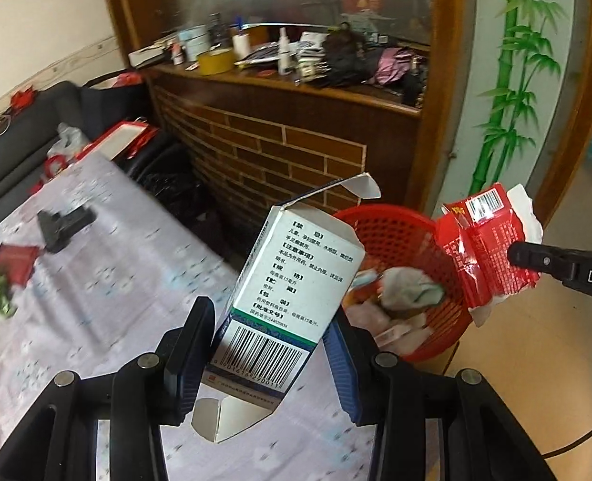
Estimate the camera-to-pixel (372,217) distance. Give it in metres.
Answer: Roughly 0.376 m
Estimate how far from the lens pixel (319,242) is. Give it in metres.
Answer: Roughly 0.094 m
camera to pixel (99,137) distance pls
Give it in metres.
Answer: Roughly 1.050 m
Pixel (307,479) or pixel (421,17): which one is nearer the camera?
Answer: Pixel (307,479)
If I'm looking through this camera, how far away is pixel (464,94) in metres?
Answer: Roughly 0.477 m
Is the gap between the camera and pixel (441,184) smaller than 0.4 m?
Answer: Nope
